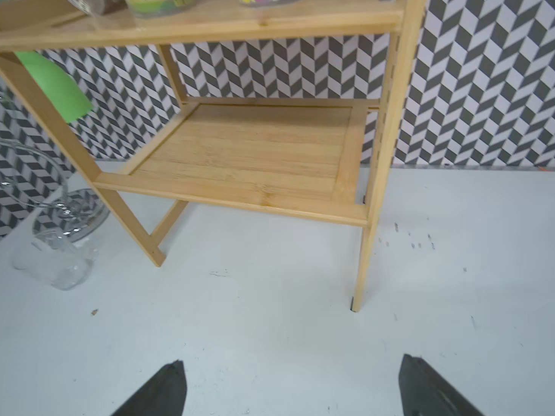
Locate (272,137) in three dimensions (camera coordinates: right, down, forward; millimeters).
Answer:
(-6, -87, 343)

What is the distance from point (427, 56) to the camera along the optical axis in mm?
443

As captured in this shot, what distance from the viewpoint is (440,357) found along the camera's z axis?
0.988ft

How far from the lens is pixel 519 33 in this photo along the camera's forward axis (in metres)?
0.406

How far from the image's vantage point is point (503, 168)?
1.734 feet

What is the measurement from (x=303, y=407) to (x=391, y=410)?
0.095m

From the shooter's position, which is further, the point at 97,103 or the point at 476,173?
the point at 97,103

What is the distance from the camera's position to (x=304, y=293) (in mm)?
368

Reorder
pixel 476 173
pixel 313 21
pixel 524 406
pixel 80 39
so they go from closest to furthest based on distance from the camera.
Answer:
pixel 313 21
pixel 80 39
pixel 524 406
pixel 476 173

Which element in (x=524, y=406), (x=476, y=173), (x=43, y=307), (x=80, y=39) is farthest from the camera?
(x=476, y=173)

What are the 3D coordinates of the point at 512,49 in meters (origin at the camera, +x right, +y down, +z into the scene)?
(0.364, -0.231, 0.419)

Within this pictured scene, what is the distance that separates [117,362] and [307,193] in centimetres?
32.5

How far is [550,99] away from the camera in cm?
45.5

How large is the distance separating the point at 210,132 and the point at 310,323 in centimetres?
28.5

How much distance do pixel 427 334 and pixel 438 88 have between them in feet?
1.275

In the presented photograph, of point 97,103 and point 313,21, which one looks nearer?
point 313,21

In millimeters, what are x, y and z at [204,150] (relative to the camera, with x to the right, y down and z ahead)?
(-96, -69, 335)

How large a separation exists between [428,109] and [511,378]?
16.10 inches

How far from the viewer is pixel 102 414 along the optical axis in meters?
0.285

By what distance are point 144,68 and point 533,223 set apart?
0.747 m

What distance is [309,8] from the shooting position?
0.180 m

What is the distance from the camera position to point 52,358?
1.086 ft
